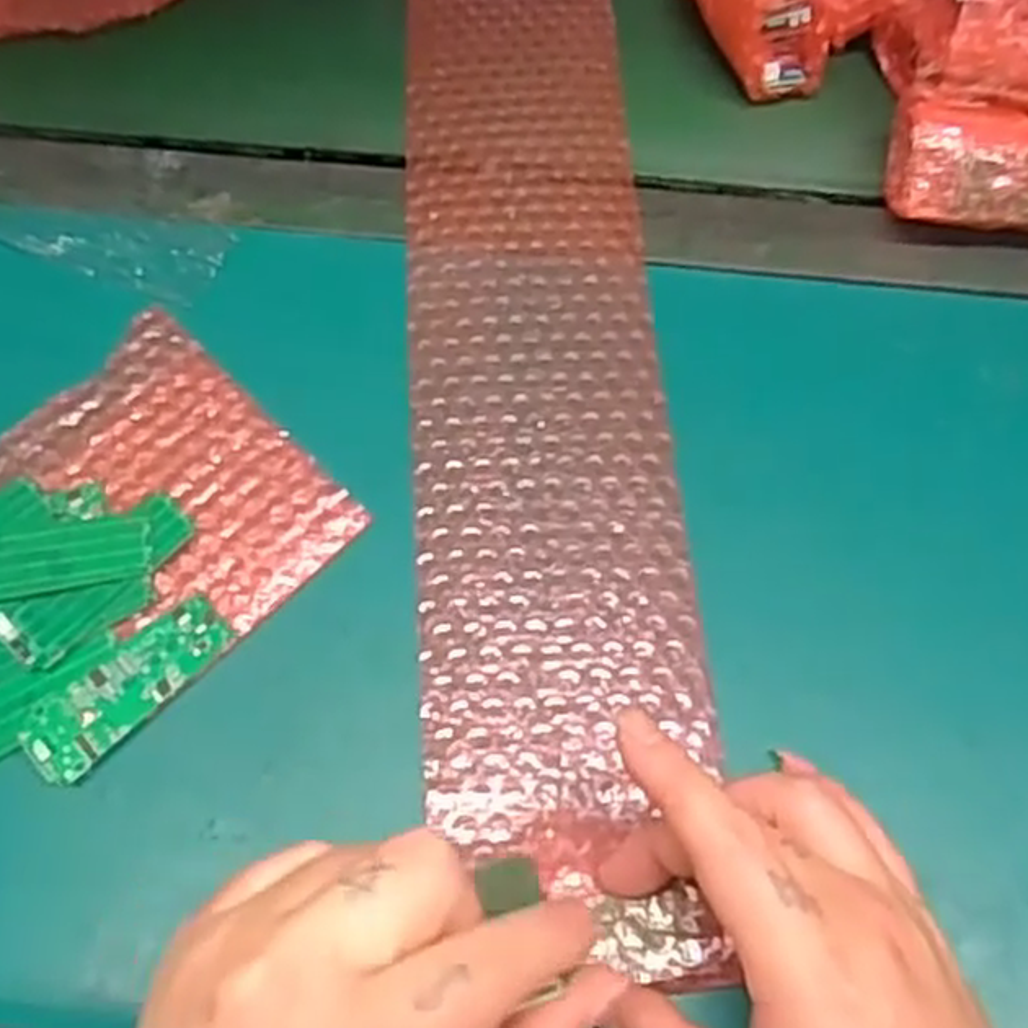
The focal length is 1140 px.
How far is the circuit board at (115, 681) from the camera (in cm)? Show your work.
Edges: (31, 765), (211, 608)
Physical size: about 8.1 cm
Size in pixels = sqrt((211 - 31)^2 + (765 - 608)^2) = 239 px
Distance from the camera = focal length * physical size / size in pixels = 1140 * 8.1 / 239 = 38.6 cm
